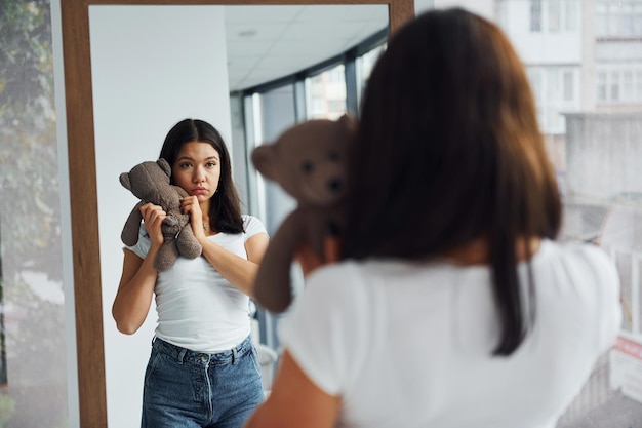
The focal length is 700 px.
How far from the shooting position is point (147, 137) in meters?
2.01

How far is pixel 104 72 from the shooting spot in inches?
79.8

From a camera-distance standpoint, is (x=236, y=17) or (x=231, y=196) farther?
(x=236, y=17)

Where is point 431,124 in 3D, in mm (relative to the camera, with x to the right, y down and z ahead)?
(98, -79, 622)

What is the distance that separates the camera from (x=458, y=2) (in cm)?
230

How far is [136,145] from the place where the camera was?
6.58ft

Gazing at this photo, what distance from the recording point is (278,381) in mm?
655

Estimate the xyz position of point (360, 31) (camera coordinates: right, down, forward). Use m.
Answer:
(0.12, -0.56, 2.13)

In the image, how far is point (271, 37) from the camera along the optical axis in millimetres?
2074

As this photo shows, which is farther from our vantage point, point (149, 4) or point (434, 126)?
point (149, 4)

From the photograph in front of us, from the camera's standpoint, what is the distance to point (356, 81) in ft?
6.70

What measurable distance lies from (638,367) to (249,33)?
5.34 feet

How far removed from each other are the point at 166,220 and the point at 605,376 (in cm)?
156

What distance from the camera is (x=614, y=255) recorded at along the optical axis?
90.4 inches

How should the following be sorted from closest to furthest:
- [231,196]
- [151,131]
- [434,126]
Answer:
1. [434,126]
2. [231,196]
3. [151,131]

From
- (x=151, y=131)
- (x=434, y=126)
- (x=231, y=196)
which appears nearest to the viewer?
(x=434, y=126)

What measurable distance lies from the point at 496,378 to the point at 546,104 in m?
1.79

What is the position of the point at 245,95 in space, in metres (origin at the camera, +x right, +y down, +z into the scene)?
(-0.22, -0.34, 2.01)

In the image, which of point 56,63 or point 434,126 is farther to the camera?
point 56,63

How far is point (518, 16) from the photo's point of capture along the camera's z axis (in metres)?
2.26

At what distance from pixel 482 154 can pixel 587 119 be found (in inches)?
71.9

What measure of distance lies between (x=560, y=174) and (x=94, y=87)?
147cm

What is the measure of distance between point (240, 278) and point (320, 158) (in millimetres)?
841
